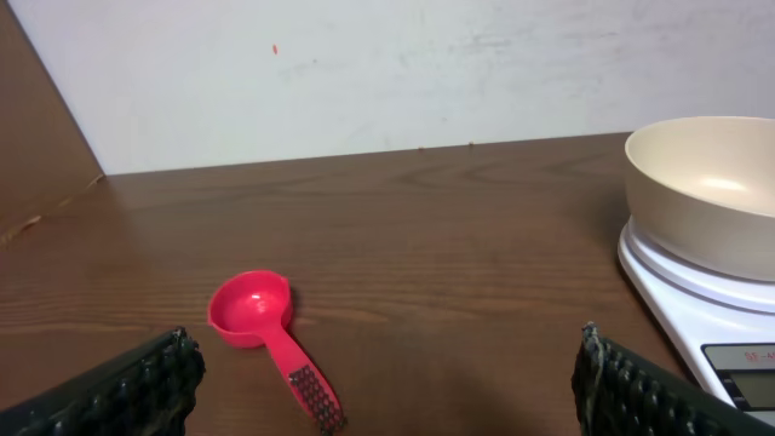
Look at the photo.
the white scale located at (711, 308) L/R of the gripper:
right
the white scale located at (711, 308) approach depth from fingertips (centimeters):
14.3
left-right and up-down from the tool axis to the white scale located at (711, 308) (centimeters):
22.0 right, 10.1 down
